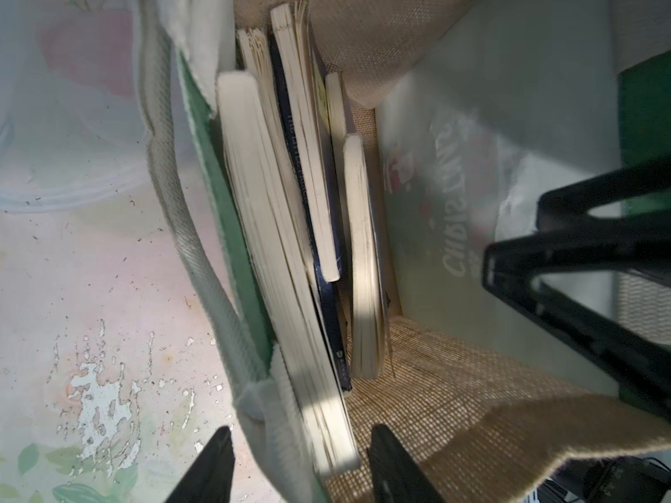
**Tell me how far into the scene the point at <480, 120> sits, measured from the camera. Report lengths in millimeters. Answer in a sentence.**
Along the camera's viewing axis, the point at <480, 120> is 196 mm out.

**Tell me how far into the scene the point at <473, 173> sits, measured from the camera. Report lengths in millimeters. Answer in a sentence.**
Along the camera's viewing axis, the point at <473, 173> is 208 mm out.

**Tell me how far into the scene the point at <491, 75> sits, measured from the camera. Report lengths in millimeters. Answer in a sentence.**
Along the camera's viewing axis, the point at <491, 75> is 184 mm out.

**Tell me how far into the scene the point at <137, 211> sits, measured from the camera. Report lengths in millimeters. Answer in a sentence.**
Along the camera's viewing axis, the point at <137, 211> is 255 mm out.

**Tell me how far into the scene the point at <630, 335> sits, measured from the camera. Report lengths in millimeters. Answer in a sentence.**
Along the camera's viewing axis, the point at <630, 335> is 80 mm out.

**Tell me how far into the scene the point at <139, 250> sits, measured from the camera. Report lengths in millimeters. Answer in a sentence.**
Along the camera's viewing axis, the point at <139, 250> is 257 mm out.

